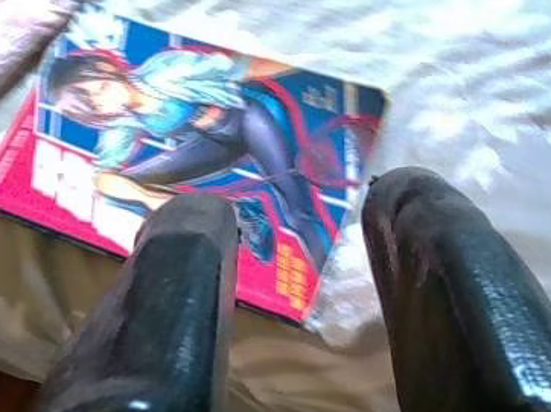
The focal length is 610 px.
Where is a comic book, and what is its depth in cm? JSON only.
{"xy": [140, 114], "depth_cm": 36.9}
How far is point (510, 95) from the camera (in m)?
0.383
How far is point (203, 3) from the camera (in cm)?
41.3
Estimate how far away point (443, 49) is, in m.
0.397
